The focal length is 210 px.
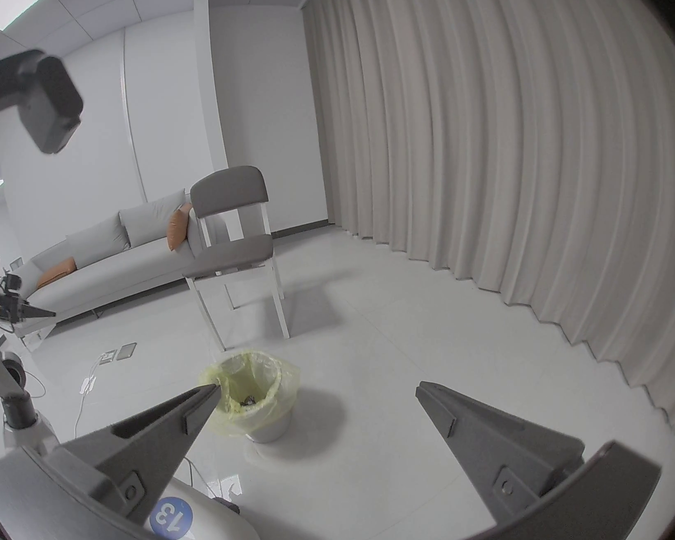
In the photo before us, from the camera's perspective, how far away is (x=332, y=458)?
489 millimetres

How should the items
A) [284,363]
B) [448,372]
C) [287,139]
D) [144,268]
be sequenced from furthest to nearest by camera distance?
[287,139], [144,268], [448,372], [284,363]

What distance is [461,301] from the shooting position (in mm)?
1115

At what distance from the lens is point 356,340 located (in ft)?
3.077

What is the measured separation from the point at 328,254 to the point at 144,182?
2.061m

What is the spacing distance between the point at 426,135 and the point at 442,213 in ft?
1.711

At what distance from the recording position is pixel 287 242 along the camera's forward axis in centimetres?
231.9

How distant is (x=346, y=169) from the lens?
204.8 centimetres

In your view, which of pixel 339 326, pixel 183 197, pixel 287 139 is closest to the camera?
pixel 339 326

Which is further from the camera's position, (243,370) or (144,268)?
(144,268)

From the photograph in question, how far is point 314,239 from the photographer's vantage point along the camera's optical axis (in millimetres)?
2301

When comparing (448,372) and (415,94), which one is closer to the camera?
(448,372)

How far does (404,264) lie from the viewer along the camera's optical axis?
158.8 centimetres

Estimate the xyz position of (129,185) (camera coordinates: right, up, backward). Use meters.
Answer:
(-2.104, 0.912, -1.496)

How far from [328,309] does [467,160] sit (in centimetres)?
112.8

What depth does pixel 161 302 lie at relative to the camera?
53.32 inches

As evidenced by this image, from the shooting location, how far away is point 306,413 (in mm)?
628

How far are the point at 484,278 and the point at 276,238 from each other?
7.102 ft

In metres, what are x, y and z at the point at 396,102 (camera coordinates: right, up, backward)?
(0.448, 1.204, -1.297)

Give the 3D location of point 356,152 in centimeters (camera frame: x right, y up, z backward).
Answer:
(18.7, 106.5, -181.2)

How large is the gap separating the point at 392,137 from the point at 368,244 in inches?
37.62

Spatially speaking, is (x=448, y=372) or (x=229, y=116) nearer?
(x=448, y=372)

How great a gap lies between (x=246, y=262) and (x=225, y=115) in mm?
2048
